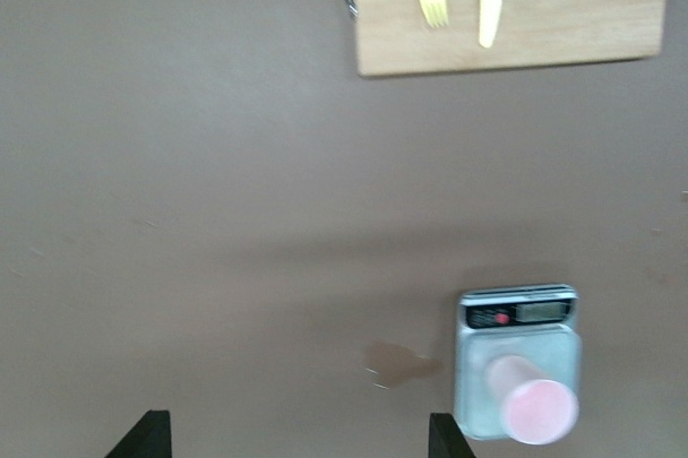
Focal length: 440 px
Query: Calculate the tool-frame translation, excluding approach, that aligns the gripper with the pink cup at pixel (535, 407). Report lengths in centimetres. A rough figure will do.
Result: right by 22 centimetres / down by 12 centimetres
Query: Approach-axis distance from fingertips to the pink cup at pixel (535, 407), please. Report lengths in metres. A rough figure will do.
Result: 0.28 metres
